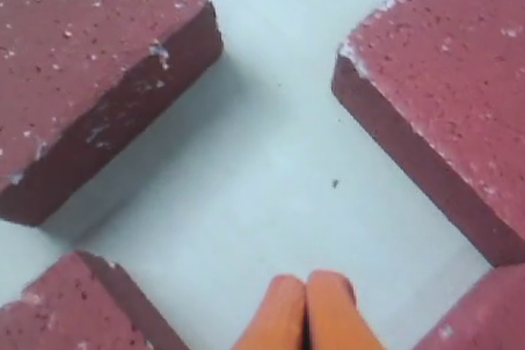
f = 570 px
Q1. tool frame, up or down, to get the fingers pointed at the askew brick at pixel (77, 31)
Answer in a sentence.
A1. For pointing at the askew brick at pixel (77, 31), the required vertical shift in the gripper's own frame is up.

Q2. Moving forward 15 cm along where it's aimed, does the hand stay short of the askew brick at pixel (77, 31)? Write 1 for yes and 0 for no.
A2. 0

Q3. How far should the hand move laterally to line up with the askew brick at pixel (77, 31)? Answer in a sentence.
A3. Centering the tool tip on the askew brick at pixel (77, 31) calls for a sideways translation of 0.086 m to the left.

